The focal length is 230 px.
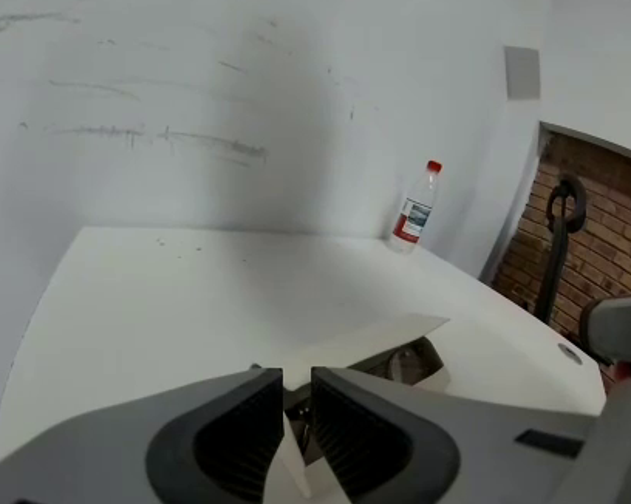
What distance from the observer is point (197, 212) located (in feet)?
1.142

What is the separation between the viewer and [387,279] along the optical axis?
40.9 cm

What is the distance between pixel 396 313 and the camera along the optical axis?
0.316 metres

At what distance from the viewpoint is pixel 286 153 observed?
39.1cm

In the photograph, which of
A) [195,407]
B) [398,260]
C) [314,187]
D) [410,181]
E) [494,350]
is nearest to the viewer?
[195,407]

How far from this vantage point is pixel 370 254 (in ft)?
1.630

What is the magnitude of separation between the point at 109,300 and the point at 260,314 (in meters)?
0.151

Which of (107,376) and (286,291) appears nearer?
(107,376)

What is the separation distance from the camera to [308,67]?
338 mm

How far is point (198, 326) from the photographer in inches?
7.49

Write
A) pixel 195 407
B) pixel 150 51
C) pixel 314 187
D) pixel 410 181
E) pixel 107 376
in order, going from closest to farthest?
pixel 195 407, pixel 107 376, pixel 150 51, pixel 314 187, pixel 410 181

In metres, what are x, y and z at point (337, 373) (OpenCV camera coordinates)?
(0.011, 0.056, 0.101)

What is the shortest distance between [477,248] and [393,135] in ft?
2.509

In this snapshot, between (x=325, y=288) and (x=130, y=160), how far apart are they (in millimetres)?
332

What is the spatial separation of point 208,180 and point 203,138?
0.065 metres

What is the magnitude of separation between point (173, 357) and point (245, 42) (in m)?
0.415

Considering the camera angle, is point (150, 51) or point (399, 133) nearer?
point (150, 51)

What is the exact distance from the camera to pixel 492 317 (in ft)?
1.292

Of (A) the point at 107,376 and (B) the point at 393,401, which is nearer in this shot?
(B) the point at 393,401

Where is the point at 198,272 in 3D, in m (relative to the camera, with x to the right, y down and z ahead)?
(-0.138, 0.025, 0.257)

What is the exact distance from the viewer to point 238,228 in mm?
405

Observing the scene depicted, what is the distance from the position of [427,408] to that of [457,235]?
1107mm

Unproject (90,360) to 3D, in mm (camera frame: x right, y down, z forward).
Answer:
(-163, 82, 118)
